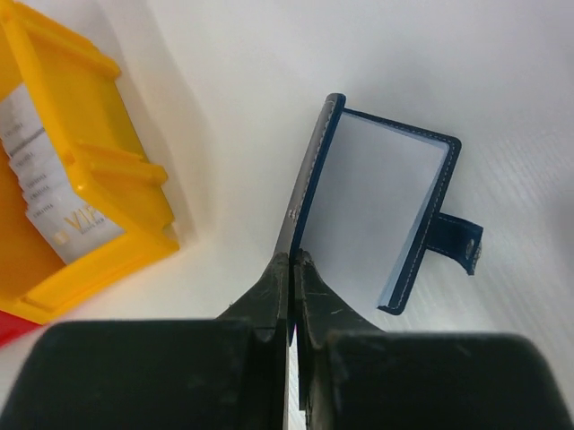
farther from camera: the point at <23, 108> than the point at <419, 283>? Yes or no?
Yes

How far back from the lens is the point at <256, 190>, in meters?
0.224

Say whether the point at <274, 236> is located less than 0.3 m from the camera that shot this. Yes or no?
Yes

